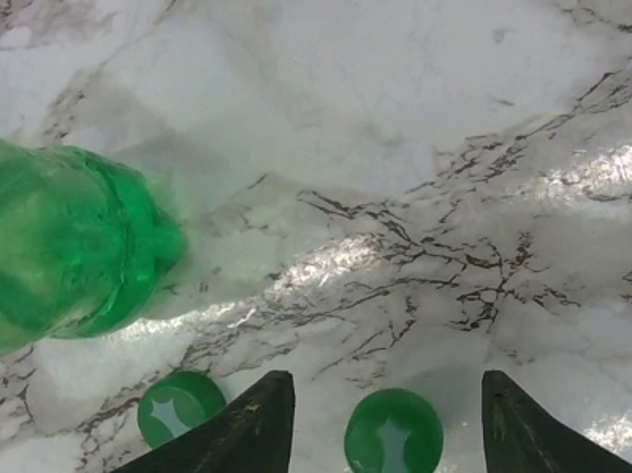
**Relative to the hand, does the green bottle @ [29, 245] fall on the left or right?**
Left.

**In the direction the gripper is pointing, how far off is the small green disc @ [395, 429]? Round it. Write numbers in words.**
One centimetre.

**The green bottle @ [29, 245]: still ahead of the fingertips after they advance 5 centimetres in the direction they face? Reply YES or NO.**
NO.

